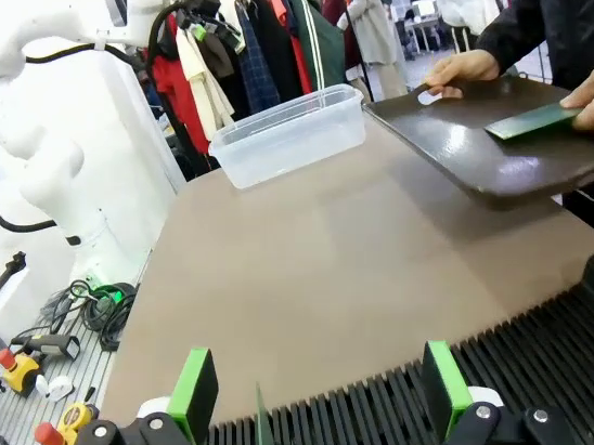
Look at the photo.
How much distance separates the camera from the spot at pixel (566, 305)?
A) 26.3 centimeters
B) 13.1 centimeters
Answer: A
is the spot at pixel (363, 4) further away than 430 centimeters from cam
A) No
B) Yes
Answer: A
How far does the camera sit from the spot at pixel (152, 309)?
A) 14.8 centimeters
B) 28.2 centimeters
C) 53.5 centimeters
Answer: C
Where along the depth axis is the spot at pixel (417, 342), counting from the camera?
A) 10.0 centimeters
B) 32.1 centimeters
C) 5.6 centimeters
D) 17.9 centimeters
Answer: B
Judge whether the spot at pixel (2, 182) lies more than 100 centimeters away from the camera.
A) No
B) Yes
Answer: B
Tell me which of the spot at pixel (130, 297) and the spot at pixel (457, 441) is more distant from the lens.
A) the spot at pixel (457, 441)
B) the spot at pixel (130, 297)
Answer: B
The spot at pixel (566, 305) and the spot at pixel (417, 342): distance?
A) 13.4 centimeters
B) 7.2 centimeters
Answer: A
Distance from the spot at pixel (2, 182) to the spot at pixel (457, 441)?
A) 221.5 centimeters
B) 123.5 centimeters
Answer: A
